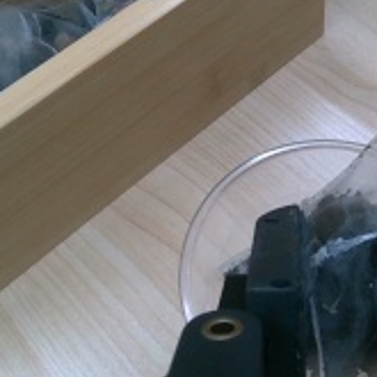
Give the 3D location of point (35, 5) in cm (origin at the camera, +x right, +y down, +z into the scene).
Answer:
(-6.4, -7.9, 23.7)

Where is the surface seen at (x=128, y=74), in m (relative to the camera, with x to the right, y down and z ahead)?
(-0.020, -0.041, 0.191)

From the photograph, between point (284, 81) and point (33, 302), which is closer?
point (33, 302)

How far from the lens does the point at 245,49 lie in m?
0.22

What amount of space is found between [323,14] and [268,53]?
3.7 centimetres

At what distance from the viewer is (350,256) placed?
8.6 centimetres

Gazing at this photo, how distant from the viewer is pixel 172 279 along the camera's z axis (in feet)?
0.71

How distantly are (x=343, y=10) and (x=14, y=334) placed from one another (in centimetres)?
22.3

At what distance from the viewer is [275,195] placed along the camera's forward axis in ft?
0.73

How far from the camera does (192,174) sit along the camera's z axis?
0.24 metres

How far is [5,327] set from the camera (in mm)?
223

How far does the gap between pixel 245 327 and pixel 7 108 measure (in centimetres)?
13.1

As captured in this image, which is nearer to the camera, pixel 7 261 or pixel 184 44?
pixel 184 44

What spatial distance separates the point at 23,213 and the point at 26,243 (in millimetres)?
19

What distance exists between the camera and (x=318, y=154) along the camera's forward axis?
227 mm

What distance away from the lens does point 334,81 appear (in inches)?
9.56

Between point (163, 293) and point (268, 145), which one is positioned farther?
point (268, 145)

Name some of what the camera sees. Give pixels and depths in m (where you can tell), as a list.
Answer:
- see-through tea bag (350,279)
- wooden tea box (110,108): 0.198 m
- clear glass (206,236)
